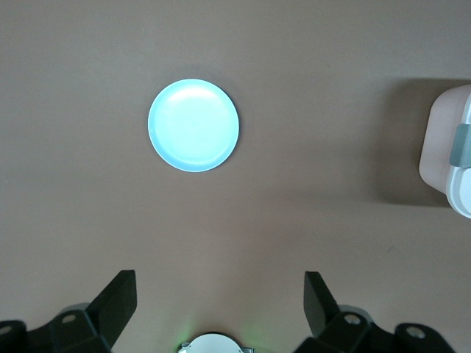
The breadth of the light blue plate @ <193, 120> is about 18.4 cm.
